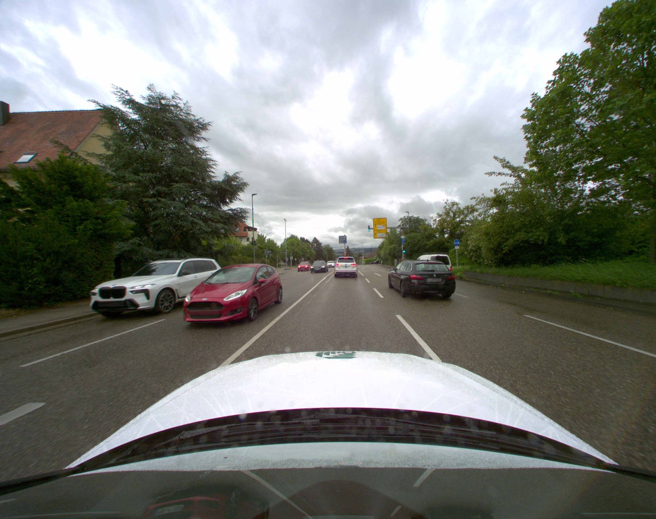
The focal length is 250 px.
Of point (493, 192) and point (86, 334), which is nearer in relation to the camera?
point (86, 334)

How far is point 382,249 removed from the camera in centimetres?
6173

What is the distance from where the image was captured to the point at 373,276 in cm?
2017

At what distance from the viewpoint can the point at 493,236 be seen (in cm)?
1334

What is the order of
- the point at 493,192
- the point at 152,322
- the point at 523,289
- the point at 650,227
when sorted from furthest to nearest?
the point at 493,192 > the point at 523,289 > the point at 650,227 > the point at 152,322

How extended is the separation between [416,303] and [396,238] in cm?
3472

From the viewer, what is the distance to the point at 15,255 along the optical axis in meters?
8.28

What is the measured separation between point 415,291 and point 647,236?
8.07 meters

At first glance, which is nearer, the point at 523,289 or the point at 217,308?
the point at 217,308

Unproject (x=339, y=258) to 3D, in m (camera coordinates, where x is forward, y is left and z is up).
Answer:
(18.94, -0.50, -0.07)

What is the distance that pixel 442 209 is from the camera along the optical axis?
108 feet

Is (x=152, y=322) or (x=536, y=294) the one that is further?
(x=536, y=294)

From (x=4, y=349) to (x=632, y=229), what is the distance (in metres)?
21.9

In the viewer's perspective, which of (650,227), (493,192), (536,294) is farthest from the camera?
(493,192)

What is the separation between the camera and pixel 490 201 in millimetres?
13179

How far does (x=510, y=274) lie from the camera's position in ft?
42.7

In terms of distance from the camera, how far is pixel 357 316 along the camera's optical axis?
6.45m

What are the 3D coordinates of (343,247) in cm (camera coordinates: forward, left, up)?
(6337, -291, 272)

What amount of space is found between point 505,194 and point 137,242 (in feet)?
70.0

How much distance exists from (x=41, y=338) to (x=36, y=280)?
4.04 m

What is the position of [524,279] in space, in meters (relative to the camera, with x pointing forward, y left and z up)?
(11.90, -9.32, -1.03)

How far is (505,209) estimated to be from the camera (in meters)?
12.3

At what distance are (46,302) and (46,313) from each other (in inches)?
28.6
